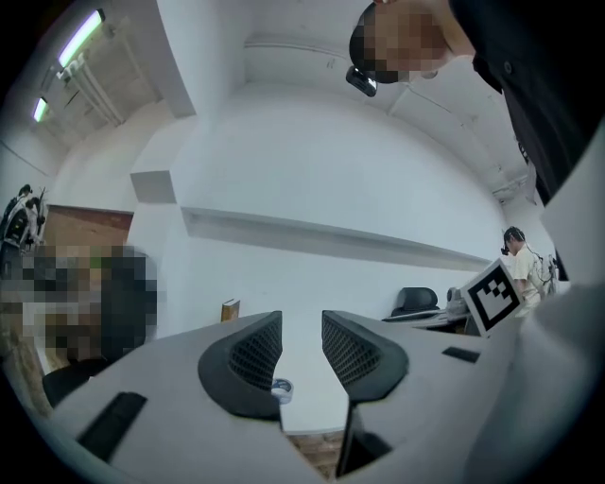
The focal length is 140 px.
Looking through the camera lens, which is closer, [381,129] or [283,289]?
[283,289]

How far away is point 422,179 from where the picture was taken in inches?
40.08

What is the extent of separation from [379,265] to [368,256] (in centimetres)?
11.3

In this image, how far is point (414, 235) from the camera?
869 mm

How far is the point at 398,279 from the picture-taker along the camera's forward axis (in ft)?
3.122

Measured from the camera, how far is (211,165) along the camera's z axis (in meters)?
0.753

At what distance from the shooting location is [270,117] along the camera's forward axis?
900mm

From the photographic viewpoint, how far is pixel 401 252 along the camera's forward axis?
995mm

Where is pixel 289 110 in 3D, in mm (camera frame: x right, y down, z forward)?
(-119, -1101, 947)

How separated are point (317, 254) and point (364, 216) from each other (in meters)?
0.378

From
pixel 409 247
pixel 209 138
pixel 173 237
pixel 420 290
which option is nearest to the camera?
pixel 173 237

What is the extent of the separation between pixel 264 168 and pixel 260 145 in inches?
8.38

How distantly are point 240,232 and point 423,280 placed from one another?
148.5cm

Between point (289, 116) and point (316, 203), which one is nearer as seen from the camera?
point (316, 203)

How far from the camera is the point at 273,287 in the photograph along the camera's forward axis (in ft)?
2.713

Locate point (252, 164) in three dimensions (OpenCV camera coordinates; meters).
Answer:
(-0.315, -0.477, 0.793)

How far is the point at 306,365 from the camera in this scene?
75.4cm
